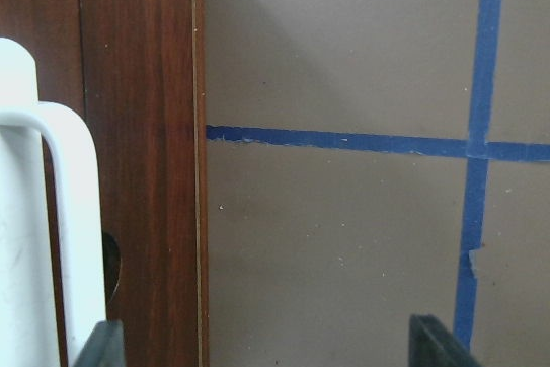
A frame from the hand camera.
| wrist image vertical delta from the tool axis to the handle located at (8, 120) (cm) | up 7.0 |
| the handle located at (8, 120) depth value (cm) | 15.3 |
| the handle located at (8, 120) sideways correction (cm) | left 8.3 |
